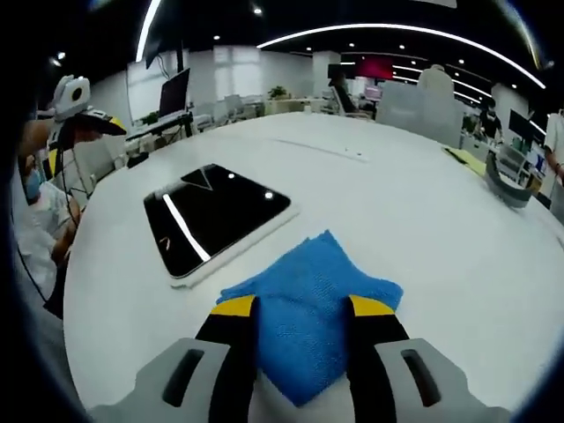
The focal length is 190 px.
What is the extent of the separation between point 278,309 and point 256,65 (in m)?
5.94

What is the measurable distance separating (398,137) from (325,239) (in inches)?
24.26

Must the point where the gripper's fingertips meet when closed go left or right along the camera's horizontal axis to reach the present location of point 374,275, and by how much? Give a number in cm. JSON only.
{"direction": "right", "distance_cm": 5.5}

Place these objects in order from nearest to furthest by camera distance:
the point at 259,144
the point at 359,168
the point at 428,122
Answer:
the point at 359,168
the point at 259,144
the point at 428,122

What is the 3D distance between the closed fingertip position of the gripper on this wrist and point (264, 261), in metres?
0.05

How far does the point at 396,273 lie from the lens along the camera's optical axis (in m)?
0.14

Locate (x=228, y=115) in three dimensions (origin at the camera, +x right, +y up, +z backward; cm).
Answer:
(-148.7, 230.8, -365.6)

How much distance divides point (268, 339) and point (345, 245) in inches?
4.34

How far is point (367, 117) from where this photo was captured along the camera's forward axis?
177.4 centimetres

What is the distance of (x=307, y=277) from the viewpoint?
0.12 m

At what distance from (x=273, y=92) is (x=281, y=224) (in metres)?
4.51

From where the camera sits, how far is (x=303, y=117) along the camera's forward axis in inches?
32.83

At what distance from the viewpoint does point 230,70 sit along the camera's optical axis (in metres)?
3.61

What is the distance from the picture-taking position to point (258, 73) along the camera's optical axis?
4124 mm

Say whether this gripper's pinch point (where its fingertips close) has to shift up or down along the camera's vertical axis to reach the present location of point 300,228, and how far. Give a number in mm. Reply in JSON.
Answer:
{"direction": "up", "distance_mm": 43}

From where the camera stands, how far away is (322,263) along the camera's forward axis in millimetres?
125

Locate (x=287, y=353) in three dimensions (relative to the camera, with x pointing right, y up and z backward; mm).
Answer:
(-3, -74, -80)

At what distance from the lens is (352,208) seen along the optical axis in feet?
0.70

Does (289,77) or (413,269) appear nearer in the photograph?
(413,269)

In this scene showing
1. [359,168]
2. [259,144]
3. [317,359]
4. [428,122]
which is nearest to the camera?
[317,359]

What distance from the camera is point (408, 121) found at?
0.71 m

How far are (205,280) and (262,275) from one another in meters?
0.06

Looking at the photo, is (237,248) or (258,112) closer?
(237,248)

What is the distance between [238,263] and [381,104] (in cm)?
102.7

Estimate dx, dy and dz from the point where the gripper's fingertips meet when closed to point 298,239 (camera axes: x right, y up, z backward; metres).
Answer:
(-0.007, 0.033, -0.048)

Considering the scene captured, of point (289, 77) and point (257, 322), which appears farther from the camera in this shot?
point (289, 77)

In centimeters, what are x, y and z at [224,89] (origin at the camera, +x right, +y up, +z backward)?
(-179.8, 330.1, -378.2)
